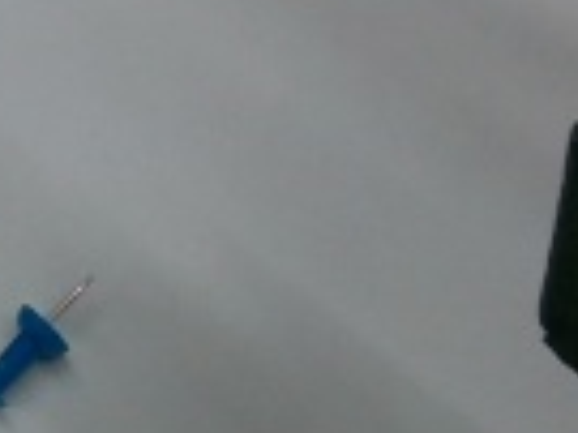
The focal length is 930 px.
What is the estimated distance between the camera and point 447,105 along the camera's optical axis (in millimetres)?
164

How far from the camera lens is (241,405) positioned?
0.440ft

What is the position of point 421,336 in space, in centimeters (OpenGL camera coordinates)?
(1.8, -1.7, -14.3)

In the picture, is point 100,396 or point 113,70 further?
point 113,70

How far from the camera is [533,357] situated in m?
0.145

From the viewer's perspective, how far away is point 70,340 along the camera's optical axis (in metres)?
0.134

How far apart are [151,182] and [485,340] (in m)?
0.054

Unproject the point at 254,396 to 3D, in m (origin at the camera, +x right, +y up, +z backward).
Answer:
(-0.005, -0.025, -0.135)

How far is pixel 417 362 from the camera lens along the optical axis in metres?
0.141

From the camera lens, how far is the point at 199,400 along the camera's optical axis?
5.26 inches

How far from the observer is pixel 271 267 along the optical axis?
5.69 inches

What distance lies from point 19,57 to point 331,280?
0.214ft

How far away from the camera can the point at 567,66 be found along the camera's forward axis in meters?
0.171

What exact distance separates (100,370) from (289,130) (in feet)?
0.167

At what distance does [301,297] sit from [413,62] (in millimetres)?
50

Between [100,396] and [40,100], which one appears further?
[40,100]

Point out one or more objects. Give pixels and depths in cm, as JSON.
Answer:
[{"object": "blue pushpin", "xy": [23, 353], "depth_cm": 13.0}]
